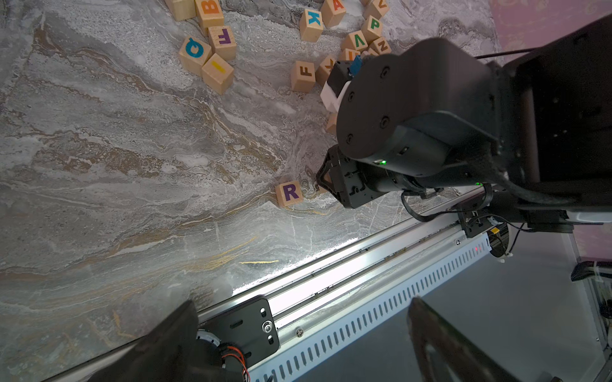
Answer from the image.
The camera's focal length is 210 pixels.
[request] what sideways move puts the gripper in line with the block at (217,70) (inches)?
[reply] Roughly 4.4 inches to the left for the block at (217,70).
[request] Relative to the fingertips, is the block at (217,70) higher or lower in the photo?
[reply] The block at (217,70) is higher in the photo.
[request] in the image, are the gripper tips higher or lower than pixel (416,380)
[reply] The gripper tips are higher in the image.
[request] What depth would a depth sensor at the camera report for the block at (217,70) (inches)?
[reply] About 11.0 inches.
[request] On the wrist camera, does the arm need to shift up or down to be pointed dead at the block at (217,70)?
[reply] That's a move up.
